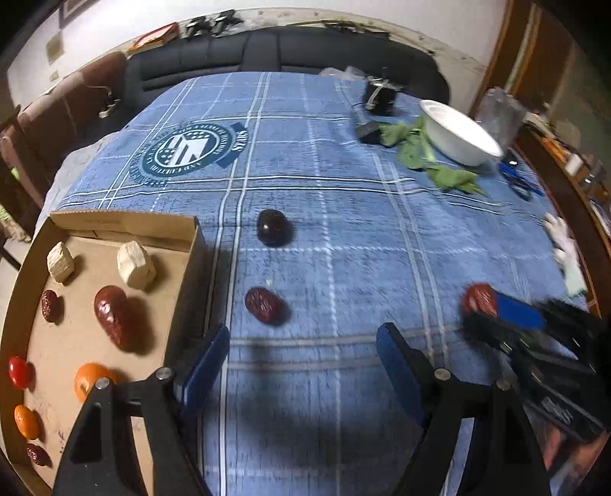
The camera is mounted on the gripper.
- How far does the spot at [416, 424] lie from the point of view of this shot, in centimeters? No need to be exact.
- 12 centimeters.
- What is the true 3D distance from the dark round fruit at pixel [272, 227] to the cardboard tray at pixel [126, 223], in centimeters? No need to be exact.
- 12 centimeters.
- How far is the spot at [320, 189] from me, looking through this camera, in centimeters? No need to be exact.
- 21 centimeters.
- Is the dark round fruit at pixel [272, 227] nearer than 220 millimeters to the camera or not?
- Yes.
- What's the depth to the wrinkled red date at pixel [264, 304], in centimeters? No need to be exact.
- 14 centimeters.
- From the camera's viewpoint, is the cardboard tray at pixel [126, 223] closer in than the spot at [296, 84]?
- Yes.
